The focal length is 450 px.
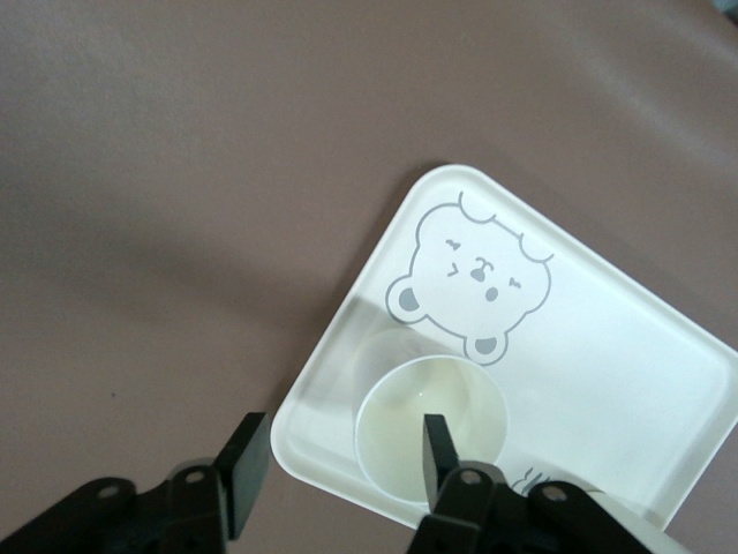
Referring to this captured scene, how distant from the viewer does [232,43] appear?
24.4 centimetres

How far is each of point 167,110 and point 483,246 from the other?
0.656 feet

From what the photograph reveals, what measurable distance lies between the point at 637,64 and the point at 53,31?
338mm

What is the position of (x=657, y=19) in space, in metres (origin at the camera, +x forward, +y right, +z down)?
(0.280, 0.180, -0.166)

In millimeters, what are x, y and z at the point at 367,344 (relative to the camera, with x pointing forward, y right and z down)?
(276, -3, 39)

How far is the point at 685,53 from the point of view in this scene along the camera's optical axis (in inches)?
11.30

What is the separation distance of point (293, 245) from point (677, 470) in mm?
328

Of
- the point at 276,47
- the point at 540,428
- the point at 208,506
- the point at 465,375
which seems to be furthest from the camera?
the point at 540,428

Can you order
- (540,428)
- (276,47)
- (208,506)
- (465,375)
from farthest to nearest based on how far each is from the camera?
(540,428) > (276,47) > (465,375) > (208,506)

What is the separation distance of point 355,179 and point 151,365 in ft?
0.540

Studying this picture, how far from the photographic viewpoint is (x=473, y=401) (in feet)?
0.700

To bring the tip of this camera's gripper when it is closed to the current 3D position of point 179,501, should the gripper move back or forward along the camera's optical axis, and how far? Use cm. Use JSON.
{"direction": "back", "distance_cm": 5.8}

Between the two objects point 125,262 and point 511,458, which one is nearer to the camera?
point 125,262

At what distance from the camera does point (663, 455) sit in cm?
33.2

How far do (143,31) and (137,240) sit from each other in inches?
4.39

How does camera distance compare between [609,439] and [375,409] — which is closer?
[375,409]

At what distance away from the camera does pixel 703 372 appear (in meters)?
0.325

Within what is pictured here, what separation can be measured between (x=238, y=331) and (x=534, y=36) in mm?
254

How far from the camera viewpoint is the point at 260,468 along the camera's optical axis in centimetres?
15.3

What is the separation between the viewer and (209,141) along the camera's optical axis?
0.820 ft

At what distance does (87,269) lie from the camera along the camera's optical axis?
25.1 cm

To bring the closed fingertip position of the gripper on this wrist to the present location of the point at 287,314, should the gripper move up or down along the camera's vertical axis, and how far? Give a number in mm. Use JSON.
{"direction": "up", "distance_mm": 42}

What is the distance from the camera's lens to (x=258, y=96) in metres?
0.250

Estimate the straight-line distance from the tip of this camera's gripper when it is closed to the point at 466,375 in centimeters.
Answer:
7.7

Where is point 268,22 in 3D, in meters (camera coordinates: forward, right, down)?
(0.245, -0.058, -0.143)

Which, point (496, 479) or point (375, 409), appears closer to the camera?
point (496, 479)

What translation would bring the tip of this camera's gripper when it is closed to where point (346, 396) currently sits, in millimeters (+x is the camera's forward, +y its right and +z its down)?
(116, -6, 9)
